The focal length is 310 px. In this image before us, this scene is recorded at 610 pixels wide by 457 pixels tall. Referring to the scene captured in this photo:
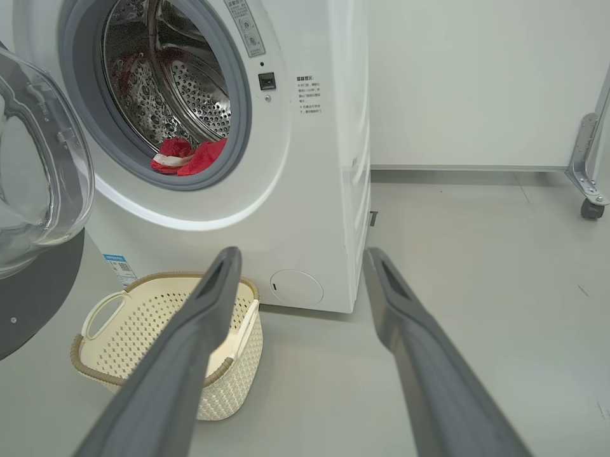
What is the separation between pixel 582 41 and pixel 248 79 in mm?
859

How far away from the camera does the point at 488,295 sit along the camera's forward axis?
0.625 meters

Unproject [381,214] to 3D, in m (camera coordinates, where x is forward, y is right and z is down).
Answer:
(0.948, 0.226, -0.040)

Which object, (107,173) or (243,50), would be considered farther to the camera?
(107,173)

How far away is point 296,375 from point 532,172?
1.008 m

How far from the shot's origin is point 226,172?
1.682 feet

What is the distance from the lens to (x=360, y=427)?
0.439m

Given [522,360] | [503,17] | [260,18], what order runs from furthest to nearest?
[503,17], [522,360], [260,18]

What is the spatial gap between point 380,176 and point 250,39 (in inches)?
31.60

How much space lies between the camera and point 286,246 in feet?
1.804

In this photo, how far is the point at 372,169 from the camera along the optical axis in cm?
107.6

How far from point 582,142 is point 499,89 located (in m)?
0.271

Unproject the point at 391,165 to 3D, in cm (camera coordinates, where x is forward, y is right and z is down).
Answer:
(104.5, 27.7, -20.5)

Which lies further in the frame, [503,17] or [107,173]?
[503,17]

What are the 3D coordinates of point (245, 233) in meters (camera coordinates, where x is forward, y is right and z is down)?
(0.553, -0.107, 0.008)

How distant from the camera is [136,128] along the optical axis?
61.1 cm

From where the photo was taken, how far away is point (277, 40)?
0.392 meters

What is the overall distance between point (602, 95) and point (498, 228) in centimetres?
43.0

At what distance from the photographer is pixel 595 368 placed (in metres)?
0.463

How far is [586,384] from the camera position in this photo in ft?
1.458

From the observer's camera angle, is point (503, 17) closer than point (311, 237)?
No

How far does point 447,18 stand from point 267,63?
0.659 metres

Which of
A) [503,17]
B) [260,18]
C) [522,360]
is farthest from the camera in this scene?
[503,17]
